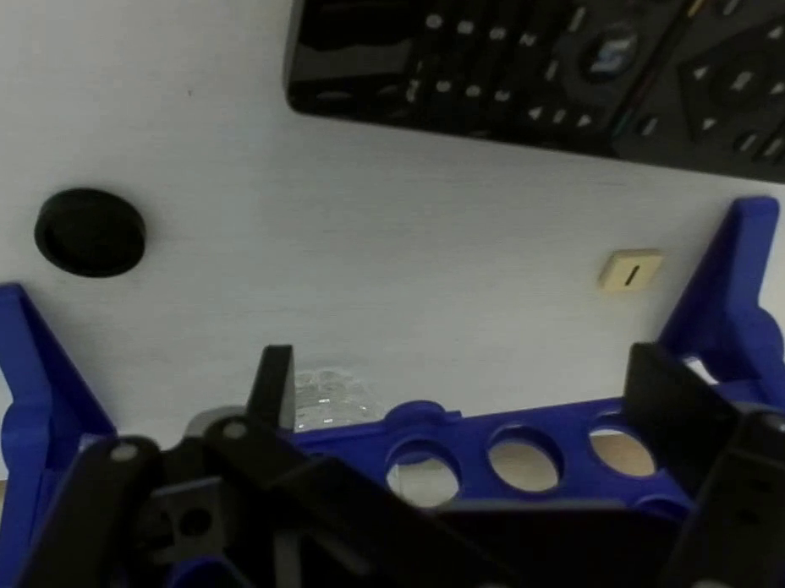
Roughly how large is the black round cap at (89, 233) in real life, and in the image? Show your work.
Real size: about 3.2 cm
Endpoints: (34, 233), (145, 233)
Size in pixels = 145 - 34 = 111 px
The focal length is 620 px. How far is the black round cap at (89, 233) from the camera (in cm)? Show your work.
Distance from the camera = focal length * real size / size in pixels = 620 * 3.2 / 111 = 17.9 cm
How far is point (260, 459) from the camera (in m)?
0.106
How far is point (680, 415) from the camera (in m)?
0.135
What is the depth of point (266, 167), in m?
0.189
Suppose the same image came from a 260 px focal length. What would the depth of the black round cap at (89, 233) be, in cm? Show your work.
Distance from the camera = focal length * real size / size in pixels = 260 * 3.2 / 111 = 7.5 cm
